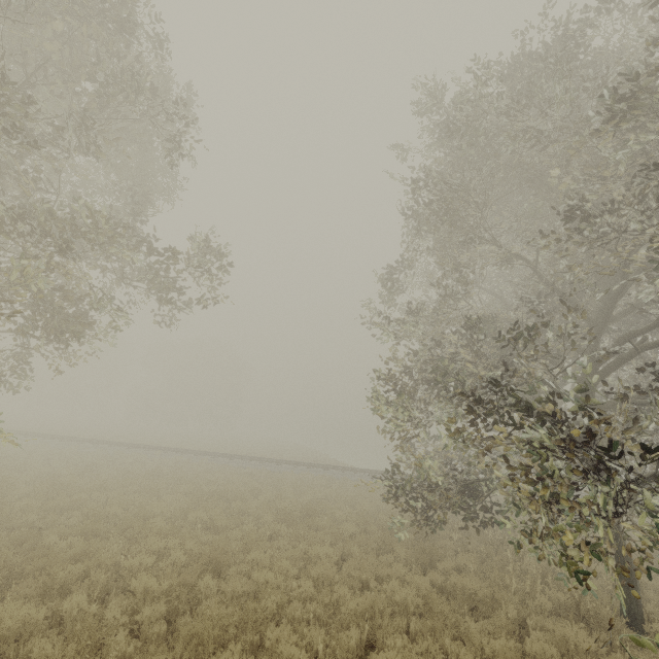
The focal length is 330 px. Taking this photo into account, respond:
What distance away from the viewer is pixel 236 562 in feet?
27.8

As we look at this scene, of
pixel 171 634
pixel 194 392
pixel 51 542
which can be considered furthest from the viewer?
pixel 194 392

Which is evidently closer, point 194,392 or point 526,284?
point 526,284

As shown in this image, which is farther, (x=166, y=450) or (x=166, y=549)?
(x=166, y=450)

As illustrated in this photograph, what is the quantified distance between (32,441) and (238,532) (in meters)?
22.7

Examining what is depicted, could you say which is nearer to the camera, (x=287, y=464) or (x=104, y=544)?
(x=104, y=544)

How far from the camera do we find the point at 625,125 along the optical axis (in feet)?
17.3

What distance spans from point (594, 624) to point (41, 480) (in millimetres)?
18621

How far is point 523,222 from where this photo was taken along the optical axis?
11984mm

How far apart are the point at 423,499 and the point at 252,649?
5.66 meters

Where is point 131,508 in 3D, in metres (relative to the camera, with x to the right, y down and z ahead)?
(-7.23, 6.51, 12.02)

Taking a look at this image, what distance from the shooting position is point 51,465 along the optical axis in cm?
1684

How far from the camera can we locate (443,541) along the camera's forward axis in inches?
445

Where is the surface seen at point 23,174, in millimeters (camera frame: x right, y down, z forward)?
(-7042, -3562, 7574)

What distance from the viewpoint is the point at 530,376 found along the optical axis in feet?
23.8

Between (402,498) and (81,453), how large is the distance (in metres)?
20.6

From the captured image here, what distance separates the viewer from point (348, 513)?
43.1 feet

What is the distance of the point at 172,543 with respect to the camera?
8180 millimetres

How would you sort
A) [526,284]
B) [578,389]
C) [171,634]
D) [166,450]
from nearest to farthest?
[578,389] < [171,634] < [526,284] < [166,450]

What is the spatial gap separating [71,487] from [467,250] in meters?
17.7

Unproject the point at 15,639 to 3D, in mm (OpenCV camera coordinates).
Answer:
(-4988, 4939, 5242)

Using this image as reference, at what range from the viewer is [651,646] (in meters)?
3.69
